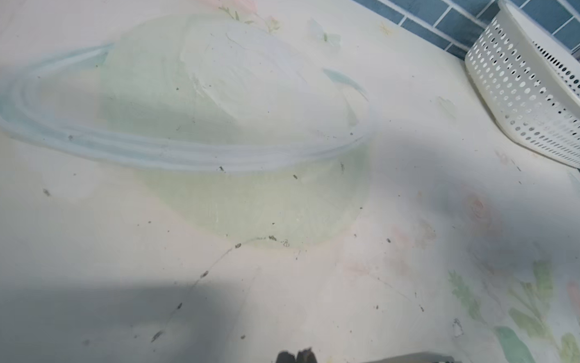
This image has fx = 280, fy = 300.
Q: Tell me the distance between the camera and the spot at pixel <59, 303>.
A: 4.1 inches
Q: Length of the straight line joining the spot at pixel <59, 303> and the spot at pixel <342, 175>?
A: 6.8 inches
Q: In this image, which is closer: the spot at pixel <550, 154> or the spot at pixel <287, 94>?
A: the spot at pixel <287, 94>
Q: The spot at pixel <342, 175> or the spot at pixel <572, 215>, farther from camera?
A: the spot at pixel <572, 215>
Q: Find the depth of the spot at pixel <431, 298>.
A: 7.3 inches
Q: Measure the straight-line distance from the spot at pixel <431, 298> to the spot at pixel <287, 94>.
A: 7.1 inches
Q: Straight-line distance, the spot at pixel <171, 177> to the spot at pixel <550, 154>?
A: 22.3 inches
